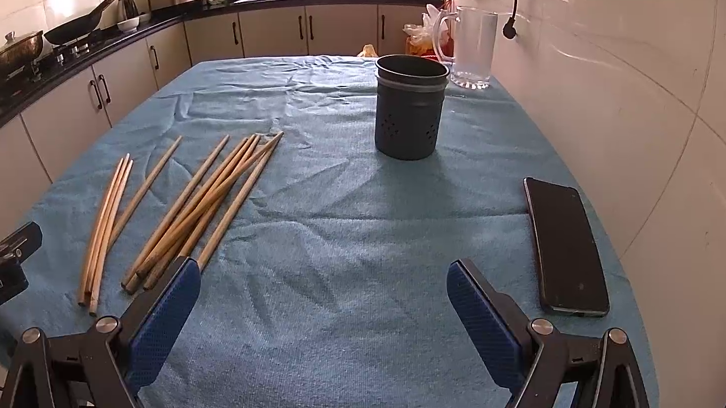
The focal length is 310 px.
- Would tapping the black phone from the left move it closer to the middle of the image?
= no
- In a per-half count of items, which half's total, right or left, does the black phone not add to?
= left
